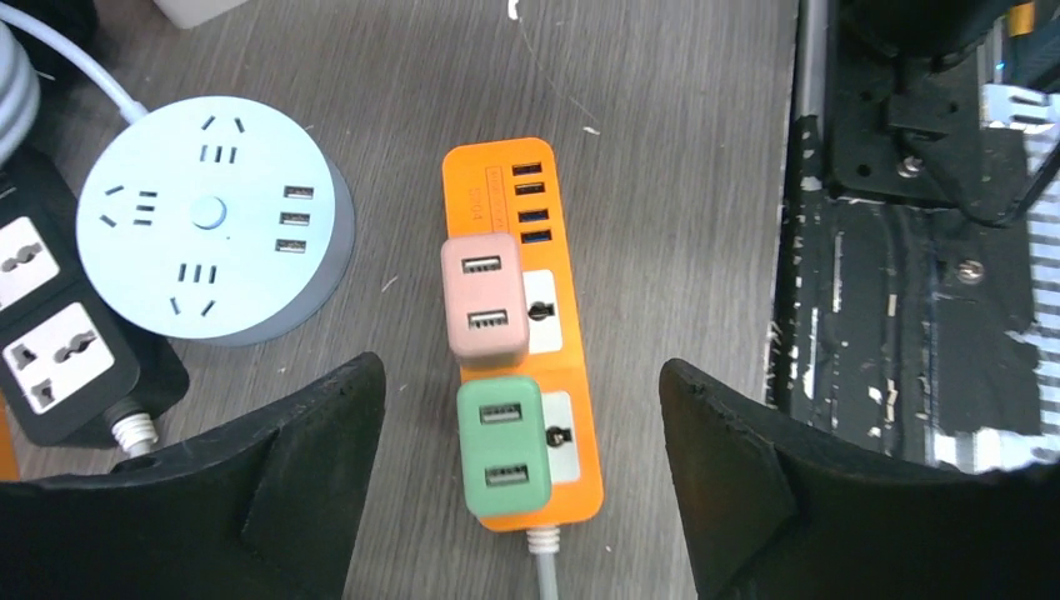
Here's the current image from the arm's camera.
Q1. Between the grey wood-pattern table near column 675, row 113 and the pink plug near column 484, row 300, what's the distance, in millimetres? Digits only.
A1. 163

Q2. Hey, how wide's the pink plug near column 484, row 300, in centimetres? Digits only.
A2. 2.5

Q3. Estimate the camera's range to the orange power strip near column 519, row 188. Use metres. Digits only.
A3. 0.231

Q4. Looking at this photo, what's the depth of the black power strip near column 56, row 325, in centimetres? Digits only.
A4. 21.7

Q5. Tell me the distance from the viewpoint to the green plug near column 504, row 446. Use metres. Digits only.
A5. 0.158

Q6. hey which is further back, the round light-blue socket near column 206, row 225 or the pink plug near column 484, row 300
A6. round light-blue socket

